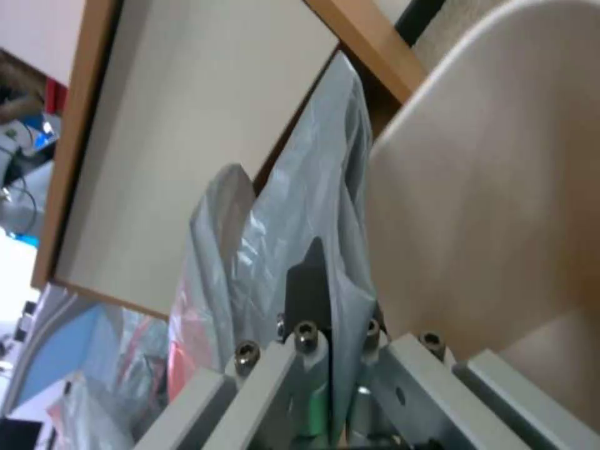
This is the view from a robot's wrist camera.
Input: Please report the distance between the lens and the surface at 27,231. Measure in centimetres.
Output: 132.8 centimetres
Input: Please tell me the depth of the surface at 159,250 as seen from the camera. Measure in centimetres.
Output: 38.2 centimetres
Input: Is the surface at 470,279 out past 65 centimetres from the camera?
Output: No
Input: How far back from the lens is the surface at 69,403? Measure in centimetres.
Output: 66.8 centimetres
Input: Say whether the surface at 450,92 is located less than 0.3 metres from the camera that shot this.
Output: Yes
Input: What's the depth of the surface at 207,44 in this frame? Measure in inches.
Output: 9.9 inches
